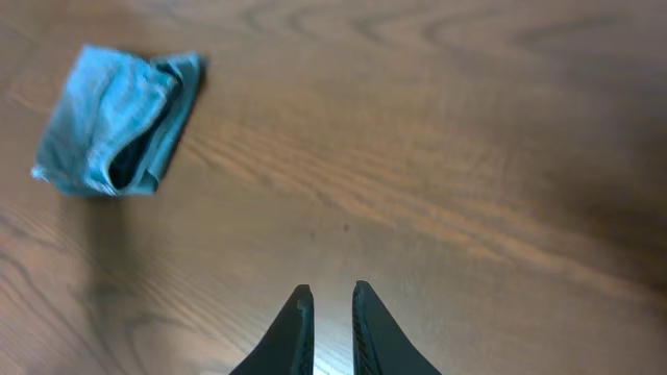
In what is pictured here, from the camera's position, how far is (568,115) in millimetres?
330

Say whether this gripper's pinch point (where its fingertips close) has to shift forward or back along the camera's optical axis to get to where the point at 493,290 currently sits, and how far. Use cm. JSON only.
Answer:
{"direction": "forward", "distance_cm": 20.4}

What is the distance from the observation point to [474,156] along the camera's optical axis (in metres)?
0.345

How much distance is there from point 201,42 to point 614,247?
1.948ft

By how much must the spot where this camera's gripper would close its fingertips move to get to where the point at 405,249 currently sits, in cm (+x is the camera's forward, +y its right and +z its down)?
(24.0, 7.5, 2.8)

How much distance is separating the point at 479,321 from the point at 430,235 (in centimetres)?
8.5

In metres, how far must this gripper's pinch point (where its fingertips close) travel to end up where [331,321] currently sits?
0.257

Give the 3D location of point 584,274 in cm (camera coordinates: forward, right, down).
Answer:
(28.2, 21.4, 7.5)

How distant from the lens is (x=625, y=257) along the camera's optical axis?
277 mm

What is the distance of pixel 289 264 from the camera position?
36.8 centimetres

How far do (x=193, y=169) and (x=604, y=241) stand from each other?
0.459m

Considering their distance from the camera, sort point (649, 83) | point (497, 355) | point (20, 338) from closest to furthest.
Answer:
point (497, 355)
point (649, 83)
point (20, 338)

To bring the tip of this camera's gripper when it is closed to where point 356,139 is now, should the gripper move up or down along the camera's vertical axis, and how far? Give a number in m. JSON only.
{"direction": "up", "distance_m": 0.090}

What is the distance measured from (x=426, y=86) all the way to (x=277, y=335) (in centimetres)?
37.6

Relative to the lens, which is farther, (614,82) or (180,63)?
(180,63)

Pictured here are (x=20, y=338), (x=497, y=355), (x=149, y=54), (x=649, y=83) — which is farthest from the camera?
(x=149, y=54)

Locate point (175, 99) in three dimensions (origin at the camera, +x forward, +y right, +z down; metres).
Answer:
(0.490, -0.225, -0.126)

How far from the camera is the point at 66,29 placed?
703mm

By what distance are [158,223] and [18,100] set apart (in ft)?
1.643

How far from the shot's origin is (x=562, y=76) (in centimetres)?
34.5

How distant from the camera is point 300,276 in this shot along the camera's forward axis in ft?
1.177

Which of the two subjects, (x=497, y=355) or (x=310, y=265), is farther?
(x=310, y=265)

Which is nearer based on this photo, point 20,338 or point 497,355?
point 497,355

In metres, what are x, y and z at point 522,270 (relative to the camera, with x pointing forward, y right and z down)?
(0.297, 0.170, 0.075)

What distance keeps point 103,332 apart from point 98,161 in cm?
21.6

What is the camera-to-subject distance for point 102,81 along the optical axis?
0.495m

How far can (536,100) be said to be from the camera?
345 mm
